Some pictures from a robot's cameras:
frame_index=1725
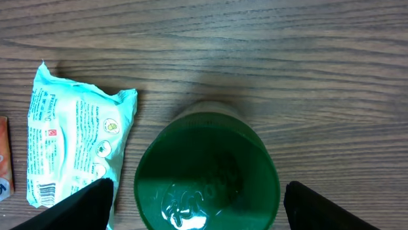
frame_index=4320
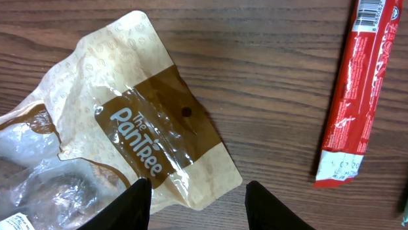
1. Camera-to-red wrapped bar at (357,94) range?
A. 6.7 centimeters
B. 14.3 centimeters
B
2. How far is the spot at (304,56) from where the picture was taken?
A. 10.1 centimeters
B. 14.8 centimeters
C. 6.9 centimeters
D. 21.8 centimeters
B
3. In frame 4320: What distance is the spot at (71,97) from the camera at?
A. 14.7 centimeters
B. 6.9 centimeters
A
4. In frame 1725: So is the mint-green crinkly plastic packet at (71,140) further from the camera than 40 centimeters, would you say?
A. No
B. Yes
A
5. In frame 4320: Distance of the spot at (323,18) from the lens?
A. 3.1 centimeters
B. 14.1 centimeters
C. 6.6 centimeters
B
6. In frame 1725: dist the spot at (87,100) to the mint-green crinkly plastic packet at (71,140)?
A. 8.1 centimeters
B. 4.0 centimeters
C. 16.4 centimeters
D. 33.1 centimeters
B
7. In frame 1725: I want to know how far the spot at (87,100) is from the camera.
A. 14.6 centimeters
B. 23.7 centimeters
A
